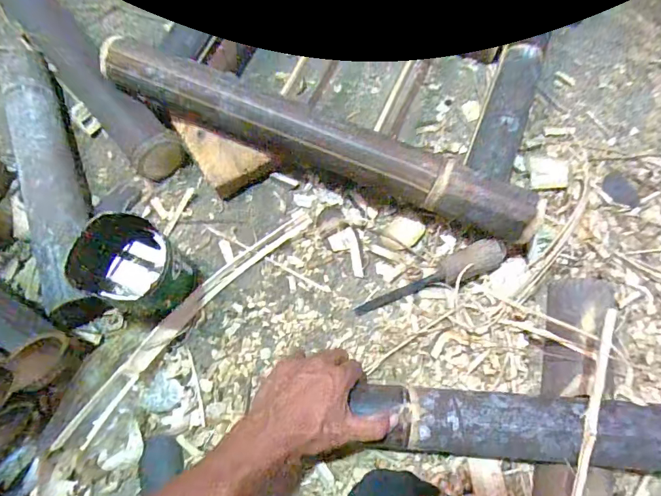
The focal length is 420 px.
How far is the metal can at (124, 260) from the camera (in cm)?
49.2
